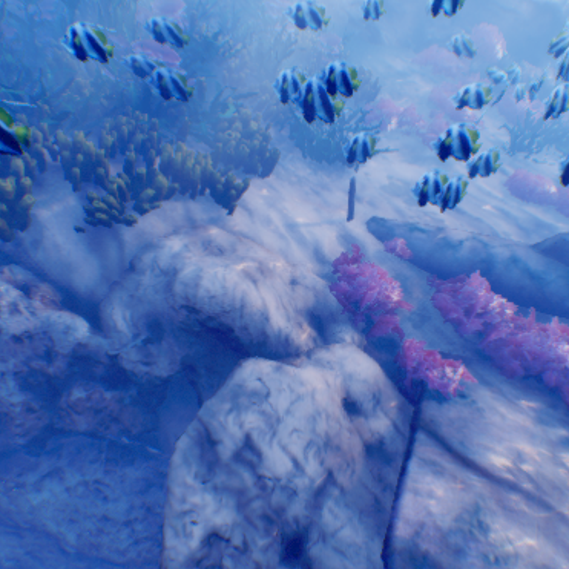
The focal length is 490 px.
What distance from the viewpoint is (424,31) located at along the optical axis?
56.8 feet

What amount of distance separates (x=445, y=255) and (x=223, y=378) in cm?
446

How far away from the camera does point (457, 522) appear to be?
14.8ft

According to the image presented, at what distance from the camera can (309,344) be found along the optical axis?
691 centimetres

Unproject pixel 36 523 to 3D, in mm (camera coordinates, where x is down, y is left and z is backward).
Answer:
(3695, 3785, -7966)

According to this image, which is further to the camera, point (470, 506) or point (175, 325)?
point (175, 325)

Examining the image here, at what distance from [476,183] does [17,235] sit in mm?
10016

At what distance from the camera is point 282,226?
847 centimetres

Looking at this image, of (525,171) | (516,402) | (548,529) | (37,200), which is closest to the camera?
(548,529)

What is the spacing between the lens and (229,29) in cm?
1352

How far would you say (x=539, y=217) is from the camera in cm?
1130

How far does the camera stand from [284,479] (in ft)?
18.2

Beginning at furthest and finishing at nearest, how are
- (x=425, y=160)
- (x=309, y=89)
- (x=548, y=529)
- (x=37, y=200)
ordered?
(x=425, y=160) → (x=37, y=200) → (x=309, y=89) → (x=548, y=529)

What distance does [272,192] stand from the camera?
31.2 ft

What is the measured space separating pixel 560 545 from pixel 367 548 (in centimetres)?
187

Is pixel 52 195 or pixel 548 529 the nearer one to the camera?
pixel 548 529

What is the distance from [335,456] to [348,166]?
25.0 feet

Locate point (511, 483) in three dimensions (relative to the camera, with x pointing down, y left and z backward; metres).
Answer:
(2.14, -2.45, -5.05)

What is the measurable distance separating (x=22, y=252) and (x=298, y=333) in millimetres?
3982

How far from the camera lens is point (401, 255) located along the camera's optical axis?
28.8ft

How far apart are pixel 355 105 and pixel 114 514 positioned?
38.0ft

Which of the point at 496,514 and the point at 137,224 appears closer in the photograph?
the point at 496,514

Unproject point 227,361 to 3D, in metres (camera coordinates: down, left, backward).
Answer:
(1.08, 0.77, -7.05)
